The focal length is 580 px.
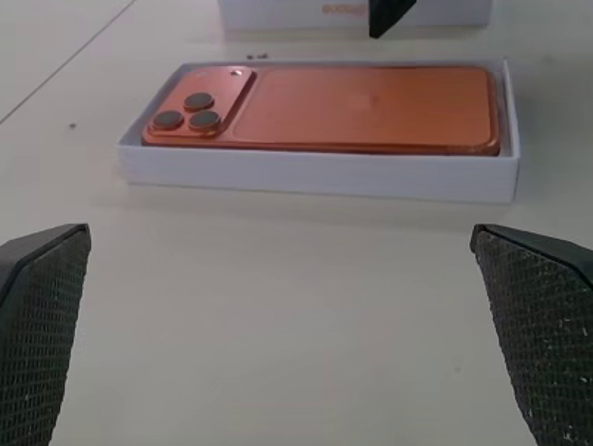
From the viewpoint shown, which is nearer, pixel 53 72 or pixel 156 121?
pixel 156 121

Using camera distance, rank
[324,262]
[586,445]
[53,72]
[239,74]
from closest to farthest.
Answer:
[586,445], [324,262], [239,74], [53,72]

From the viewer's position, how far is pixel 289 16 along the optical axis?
1.321 ft

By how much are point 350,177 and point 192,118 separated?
0.265ft

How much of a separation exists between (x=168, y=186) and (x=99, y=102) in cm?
11.3

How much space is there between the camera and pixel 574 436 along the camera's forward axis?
80mm

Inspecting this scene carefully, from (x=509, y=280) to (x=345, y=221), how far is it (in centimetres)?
15.3

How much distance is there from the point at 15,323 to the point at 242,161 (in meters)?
0.196

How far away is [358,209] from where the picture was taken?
0.255 metres

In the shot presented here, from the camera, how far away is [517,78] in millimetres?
327

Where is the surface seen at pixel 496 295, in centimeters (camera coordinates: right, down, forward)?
(3.3, 1.2, 10.3)

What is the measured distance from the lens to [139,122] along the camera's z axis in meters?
0.286

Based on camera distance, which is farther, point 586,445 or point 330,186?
point 330,186

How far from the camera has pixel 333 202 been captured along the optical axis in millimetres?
261

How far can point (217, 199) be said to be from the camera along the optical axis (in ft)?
0.890

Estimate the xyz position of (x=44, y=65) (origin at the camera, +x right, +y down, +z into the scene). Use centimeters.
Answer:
(-19.1, -12.0, 41.5)

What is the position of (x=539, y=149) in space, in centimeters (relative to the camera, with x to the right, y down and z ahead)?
(11.0, -3.4, 27.6)

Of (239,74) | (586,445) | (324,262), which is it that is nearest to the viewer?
(586,445)

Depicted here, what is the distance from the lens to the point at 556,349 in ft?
0.274

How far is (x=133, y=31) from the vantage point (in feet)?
1.477

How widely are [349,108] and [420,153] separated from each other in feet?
0.143

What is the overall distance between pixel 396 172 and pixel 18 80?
30.0 centimetres
